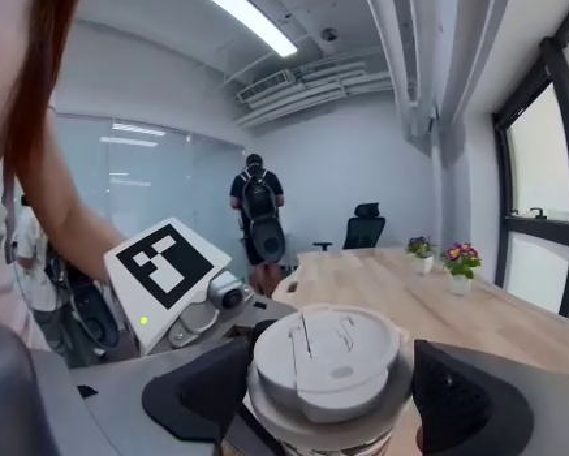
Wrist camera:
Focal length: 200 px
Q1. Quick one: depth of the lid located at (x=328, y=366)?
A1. Close to 6.7 cm.

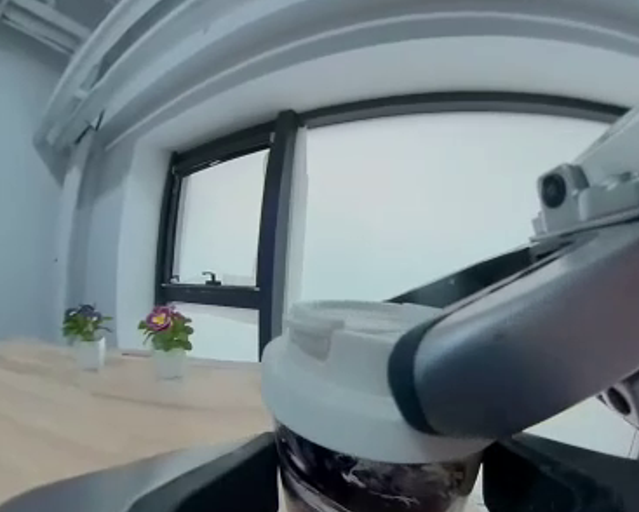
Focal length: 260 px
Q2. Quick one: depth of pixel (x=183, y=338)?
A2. Close to 52.3 cm.

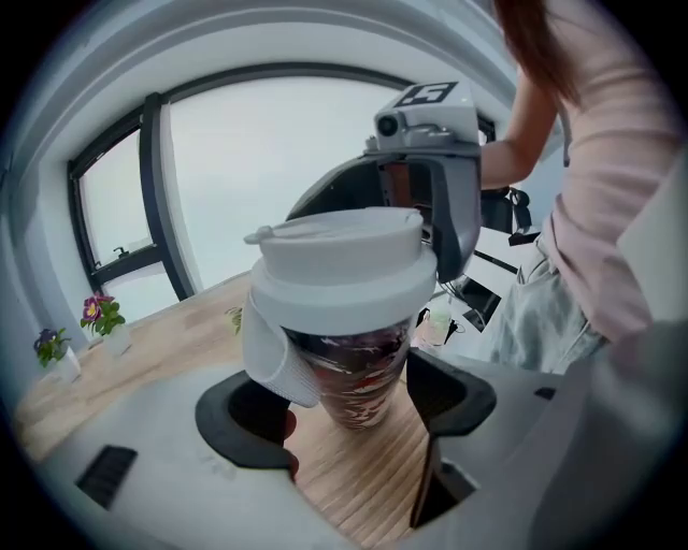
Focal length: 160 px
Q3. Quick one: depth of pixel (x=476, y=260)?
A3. Close to 61.6 cm.

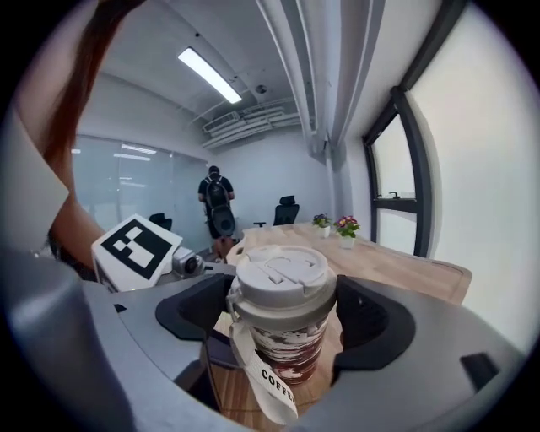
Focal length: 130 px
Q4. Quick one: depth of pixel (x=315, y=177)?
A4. Close to 282.6 cm.

